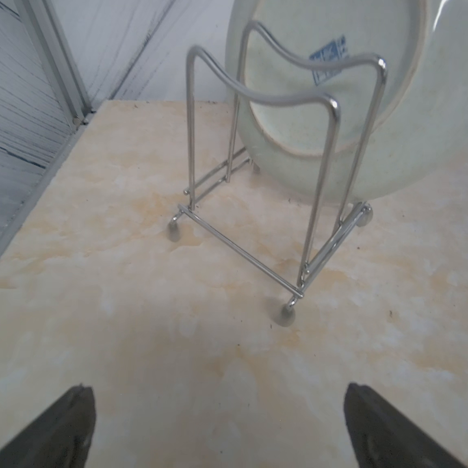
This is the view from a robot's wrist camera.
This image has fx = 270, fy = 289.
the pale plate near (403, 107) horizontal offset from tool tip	Right by 10 centimetres.
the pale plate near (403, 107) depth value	14 centimetres.
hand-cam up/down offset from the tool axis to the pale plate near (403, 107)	Up by 8 centimetres.
